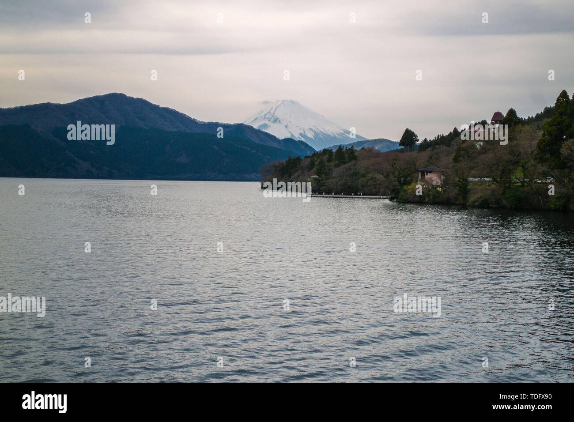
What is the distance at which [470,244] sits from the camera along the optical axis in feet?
166

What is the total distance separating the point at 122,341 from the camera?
19875 mm

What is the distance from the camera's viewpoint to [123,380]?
53.4 ft

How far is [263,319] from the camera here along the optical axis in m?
23.2

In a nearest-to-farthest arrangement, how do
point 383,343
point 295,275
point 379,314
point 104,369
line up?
point 104,369 → point 383,343 → point 379,314 → point 295,275

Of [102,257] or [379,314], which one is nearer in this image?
[379,314]

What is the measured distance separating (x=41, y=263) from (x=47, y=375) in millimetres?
21765

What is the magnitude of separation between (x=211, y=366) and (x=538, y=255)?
3657 cm

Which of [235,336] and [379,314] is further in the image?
[379,314]

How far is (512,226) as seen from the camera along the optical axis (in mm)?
67625

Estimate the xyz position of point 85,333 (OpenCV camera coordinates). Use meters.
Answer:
(-8.93, 5.46, 20.66)

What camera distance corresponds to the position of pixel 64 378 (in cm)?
1631

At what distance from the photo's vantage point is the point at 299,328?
2189 centimetres

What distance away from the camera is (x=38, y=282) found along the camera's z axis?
29.6m

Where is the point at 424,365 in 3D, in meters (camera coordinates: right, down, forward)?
(5.28, 5.92, 17.80)

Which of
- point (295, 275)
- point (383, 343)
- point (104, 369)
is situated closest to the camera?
point (104, 369)

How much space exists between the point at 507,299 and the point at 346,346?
1338cm

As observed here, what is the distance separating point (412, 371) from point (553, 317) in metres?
11.2

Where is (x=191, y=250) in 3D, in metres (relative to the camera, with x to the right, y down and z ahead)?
(-9.25, 3.80, 45.22)

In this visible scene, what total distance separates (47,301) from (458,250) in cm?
3684

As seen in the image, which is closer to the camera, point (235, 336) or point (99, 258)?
point (235, 336)

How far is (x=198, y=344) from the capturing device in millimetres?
19672

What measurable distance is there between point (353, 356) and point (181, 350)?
275 inches
